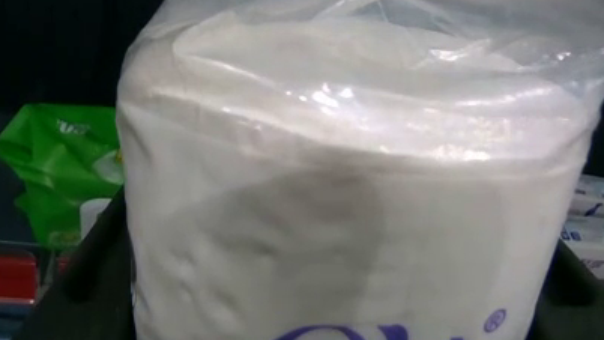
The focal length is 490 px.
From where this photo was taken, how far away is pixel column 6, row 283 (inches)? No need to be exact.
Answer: 14 in.
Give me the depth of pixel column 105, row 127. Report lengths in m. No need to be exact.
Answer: 0.31 m.
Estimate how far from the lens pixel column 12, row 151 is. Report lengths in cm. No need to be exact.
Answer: 28 cm.
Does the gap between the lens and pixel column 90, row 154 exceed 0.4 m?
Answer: No.
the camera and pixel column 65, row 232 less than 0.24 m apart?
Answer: No.
